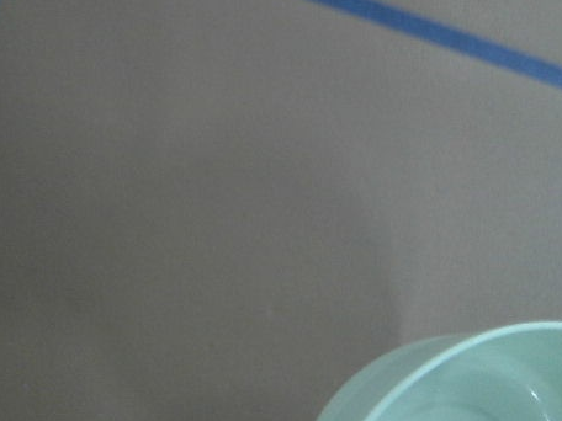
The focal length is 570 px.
The estimated depth of the spot at pixel (x=183, y=252) from the camera is 25.0cm.
Between the spot at pixel (x=387, y=20) and the spot at pixel (x=59, y=379), the one more in the foreground is the spot at pixel (x=59, y=379).
Seen from the camera, the spot at pixel (x=239, y=14) lies at a depth of 26.4cm.
Measured from the camera, the spot at pixel (x=47, y=282) is 23.5cm away.
The estimated depth of the spot at pixel (x=327, y=182) from the camera is 26.7cm.
